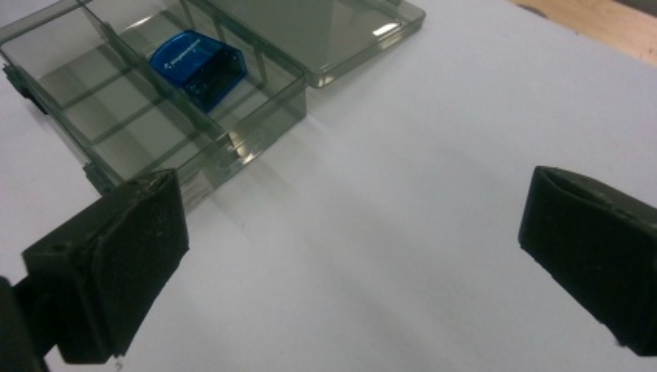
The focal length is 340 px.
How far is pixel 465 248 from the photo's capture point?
7.74 inches

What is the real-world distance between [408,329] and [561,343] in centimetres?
7.7

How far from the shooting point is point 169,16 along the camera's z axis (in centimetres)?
30.9

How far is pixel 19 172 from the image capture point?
233 mm

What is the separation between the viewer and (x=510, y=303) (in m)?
0.181

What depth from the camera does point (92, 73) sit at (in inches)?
10.87

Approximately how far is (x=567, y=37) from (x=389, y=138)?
0.188 m

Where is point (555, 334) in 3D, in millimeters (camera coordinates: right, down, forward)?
(117, 77, 172)

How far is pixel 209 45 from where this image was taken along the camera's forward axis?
10.00 inches

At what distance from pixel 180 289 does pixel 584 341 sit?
0.217m

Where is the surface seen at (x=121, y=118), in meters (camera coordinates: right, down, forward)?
(-0.155, -0.051, 0.252)

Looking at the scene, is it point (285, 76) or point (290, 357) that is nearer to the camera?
point (290, 357)

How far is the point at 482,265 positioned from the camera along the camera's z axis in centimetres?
19.1

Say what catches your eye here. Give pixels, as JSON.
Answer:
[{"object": "smoky clear plastic box", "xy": [141, 117]}]

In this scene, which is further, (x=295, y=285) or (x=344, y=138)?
(x=344, y=138)

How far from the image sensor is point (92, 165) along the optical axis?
0.634 feet

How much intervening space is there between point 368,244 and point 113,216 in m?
0.157

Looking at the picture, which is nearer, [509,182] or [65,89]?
[509,182]
